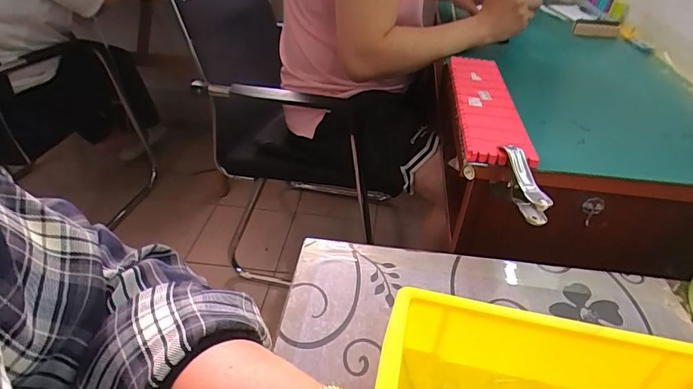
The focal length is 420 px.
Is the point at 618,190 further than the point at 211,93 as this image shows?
No

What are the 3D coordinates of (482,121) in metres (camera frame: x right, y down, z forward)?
(0.177, -0.096, 0.550)

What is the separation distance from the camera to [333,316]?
413mm

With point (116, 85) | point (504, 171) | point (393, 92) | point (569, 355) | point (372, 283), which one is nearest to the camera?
point (569, 355)

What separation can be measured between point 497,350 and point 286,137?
84.9 centimetres

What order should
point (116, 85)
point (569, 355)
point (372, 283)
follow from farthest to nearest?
point (116, 85)
point (372, 283)
point (569, 355)

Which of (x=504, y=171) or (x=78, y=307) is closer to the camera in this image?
(x=78, y=307)

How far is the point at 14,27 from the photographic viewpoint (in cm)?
119.4

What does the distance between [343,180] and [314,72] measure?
28.1 centimetres

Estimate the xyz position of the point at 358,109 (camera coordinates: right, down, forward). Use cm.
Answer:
(2.7, -19.3, 95.9)

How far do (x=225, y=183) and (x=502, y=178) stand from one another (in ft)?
4.924

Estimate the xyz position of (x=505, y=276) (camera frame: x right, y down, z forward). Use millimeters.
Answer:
(170, 88, 453)

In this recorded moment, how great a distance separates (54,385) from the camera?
0.243 meters

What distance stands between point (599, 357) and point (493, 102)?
1.215 feet

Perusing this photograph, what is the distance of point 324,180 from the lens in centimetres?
113.1

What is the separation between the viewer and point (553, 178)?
1.621ft

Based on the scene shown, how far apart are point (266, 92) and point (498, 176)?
632 millimetres

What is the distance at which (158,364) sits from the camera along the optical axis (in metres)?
0.216

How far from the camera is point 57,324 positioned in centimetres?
22.4

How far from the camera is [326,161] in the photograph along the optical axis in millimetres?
1081

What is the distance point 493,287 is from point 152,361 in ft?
1.124

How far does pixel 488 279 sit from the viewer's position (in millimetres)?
454

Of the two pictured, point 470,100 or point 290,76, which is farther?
point 290,76
